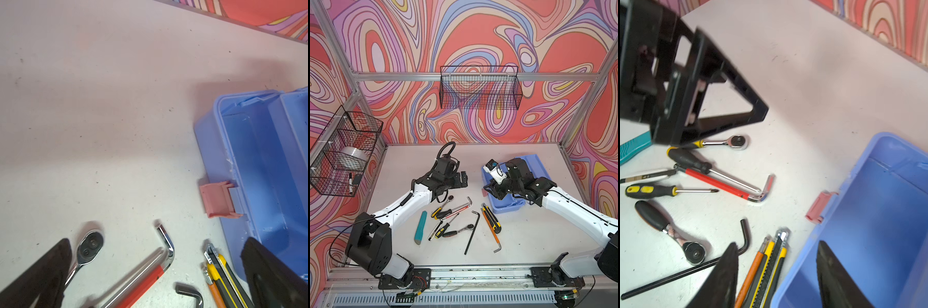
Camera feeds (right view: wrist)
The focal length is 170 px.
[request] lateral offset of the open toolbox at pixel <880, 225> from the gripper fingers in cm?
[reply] It's 16.6 cm right.
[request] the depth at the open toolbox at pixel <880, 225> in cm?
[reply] Somewhere near 26.8 cm.
